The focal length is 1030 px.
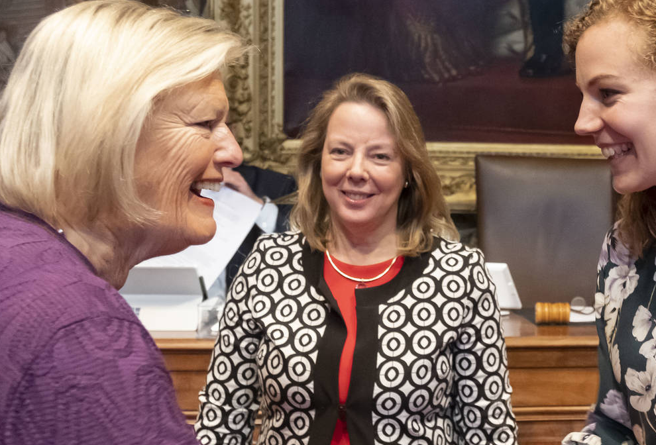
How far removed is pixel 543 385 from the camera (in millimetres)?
2611

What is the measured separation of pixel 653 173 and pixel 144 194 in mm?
643

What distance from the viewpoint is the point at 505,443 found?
6.29 feet

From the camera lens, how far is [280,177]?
4.10 metres

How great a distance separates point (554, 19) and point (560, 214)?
3.83 feet

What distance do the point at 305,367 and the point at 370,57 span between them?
2.92m

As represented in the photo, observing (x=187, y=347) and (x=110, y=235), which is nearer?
(x=110, y=235)

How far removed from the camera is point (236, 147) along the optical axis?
1387 millimetres

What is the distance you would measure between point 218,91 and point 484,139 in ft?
11.7

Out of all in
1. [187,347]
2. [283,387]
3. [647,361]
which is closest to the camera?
[647,361]

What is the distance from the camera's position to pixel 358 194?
2042mm

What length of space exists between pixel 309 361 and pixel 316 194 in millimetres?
418

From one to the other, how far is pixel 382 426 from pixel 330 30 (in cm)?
299

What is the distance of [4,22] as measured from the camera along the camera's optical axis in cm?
394

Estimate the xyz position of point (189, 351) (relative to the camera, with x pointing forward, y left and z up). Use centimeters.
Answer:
(263, 35, -33)

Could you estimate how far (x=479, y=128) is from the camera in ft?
15.2

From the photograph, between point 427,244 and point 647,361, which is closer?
point 647,361

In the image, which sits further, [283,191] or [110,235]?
[283,191]

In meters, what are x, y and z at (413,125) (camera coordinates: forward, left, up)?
(2.13, -0.18, 0.20)

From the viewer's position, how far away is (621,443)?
58.0 inches

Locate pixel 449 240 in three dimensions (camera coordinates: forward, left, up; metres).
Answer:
(2.09, -0.25, -0.04)

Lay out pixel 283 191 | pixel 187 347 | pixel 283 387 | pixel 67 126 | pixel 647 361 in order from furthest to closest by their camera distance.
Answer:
pixel 283 191 > pixel 187 347 > pixel 283 387 > pixel 647 361 > pixel 67 126

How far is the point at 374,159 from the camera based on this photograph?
2.08 meters
